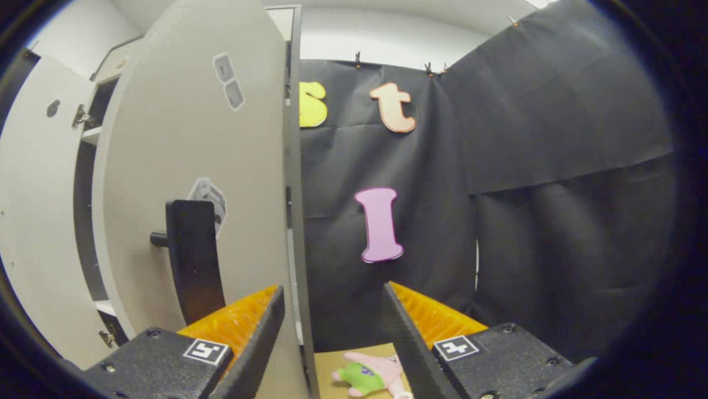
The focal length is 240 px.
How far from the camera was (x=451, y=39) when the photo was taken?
1128 millimetres

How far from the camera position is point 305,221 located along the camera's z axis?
79.0 centimetres

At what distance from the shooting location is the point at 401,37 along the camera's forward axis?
107.0 cm

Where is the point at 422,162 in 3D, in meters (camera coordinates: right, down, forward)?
(0.281, -0.167, 0.920)

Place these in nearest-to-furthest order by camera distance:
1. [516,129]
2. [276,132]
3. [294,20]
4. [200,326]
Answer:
1. [200,326]
2. [276,132]
3. [294,20]
4. [516,129]

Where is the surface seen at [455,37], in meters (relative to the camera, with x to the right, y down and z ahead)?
(0.756, -1.243, 1.135)

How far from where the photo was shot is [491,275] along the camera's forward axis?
2.741 feet

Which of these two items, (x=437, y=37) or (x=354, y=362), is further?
(x=437, y=37)

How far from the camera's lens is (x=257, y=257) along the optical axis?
0.717 feet

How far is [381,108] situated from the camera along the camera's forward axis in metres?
0.927

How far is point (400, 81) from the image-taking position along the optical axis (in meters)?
0.992

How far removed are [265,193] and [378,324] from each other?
831 mm

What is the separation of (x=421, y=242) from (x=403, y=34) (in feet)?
4.415

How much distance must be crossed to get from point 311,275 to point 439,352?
0.764 metres

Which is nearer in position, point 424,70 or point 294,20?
point 294,20

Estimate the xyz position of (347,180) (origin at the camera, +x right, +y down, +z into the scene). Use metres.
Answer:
(-0.023, -0.077, 0.840)

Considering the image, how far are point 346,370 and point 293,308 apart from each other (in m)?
0.407

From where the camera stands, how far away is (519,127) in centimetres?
66.4

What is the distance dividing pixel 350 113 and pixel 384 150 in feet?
0.725

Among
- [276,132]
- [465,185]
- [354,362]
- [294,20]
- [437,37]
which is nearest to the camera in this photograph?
[276,132]

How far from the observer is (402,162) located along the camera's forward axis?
897mm

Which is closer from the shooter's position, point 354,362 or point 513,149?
point 354,362

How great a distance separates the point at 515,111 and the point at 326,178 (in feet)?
2.577
